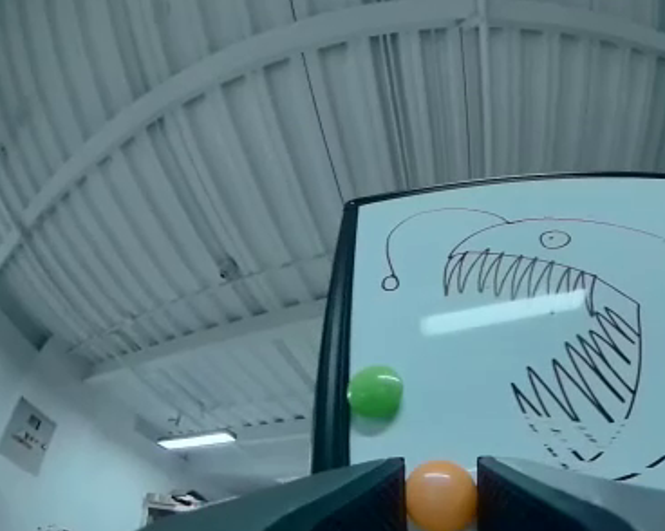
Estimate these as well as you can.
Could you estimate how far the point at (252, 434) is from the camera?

290.8 cm.

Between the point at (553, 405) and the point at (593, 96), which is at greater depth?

The point at (593, 96).

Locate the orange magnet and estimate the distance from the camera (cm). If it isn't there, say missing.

(443, 497), 7.4 cm

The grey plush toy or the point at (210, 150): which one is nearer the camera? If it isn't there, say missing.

missing

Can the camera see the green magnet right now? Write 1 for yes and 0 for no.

1

